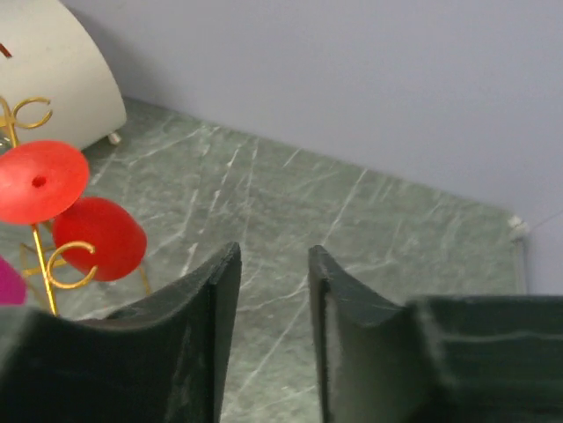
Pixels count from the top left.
**How far apart, point to point, are point x=233, y=109 and point x=533, y=105 in millimeters? Answer in JSON.**
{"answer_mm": 516}

**How far apart, point to point, are point x=90, y=291 and point x=19, y=198 in millimeters? Answer in JSON.**
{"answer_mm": 342}

**How far apart, point to point, are point x=367, y=82 and point x=413, y=24 in millimeters? Answer in JSON.**
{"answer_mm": 116}

**distance from camera to point x=533, y=105 in millimeters? Answer in JSON.**
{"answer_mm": 511}

**Estimate the camera's range to point x=19, y=198. In millimeters, please. Answer in JSON.**
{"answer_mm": 257}

**Of point x=90, y=291 and point x=233, y=109, which one is farther from the camera? Answer in JSON.**
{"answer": "point x=233, y=109"}

**Which one is farther, camera-wise: point x=413, y=24 or point x=367, y=82? Answer in JSON.**
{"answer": "point x=367, y=82"}

